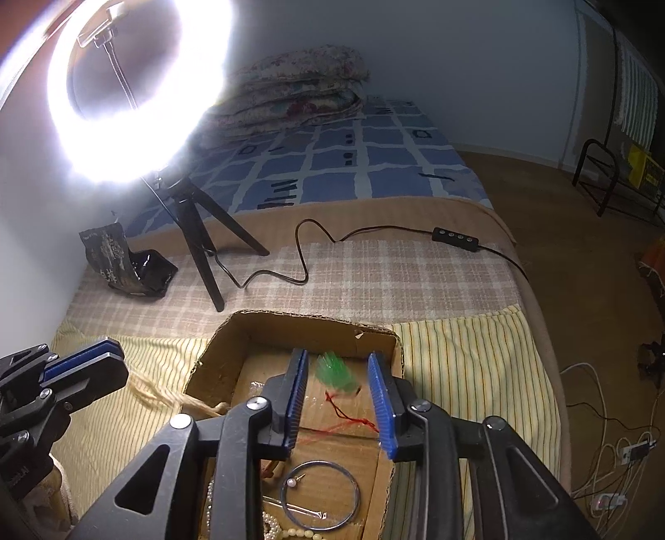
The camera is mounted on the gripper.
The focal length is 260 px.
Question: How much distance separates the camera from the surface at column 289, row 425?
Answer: Maybe 7.2 centimetres.

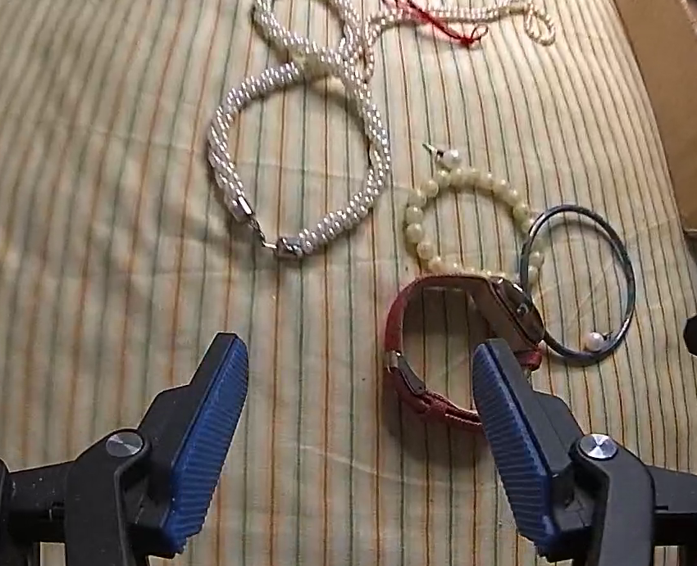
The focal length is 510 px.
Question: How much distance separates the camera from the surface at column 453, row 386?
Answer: Maybe 18.9 centimetres.

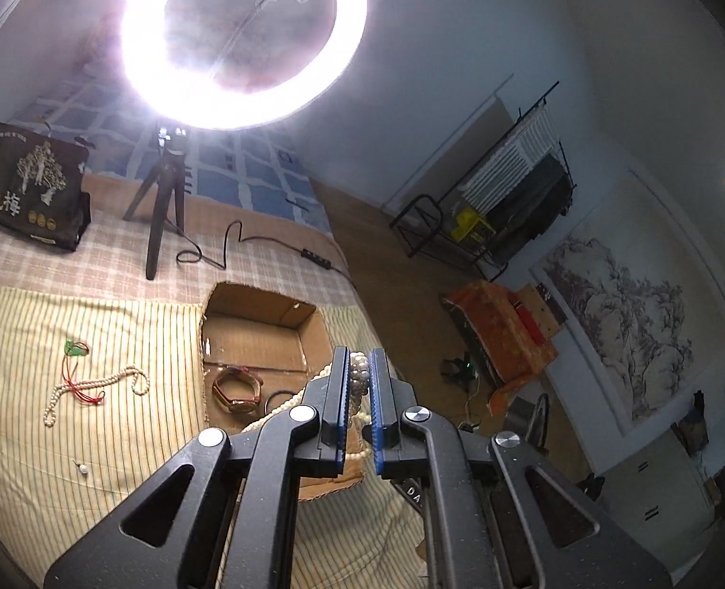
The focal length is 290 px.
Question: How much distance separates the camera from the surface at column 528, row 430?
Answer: Maybe 15.2 centimetres.

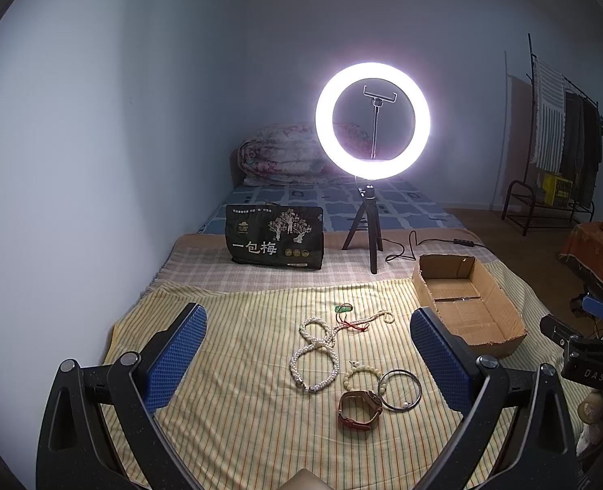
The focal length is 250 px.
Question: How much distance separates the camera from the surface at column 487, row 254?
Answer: Maybe 60.2 centimetres.

